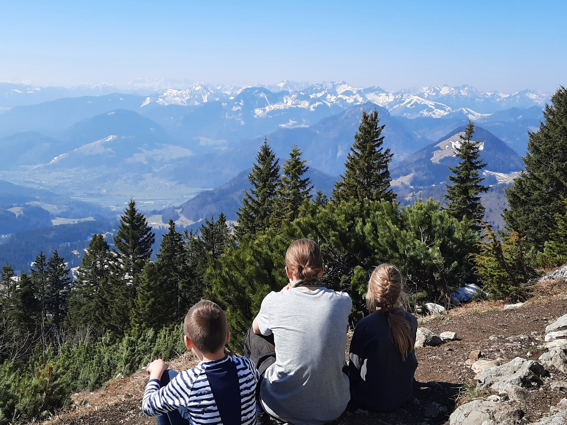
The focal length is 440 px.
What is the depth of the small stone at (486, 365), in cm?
514.1
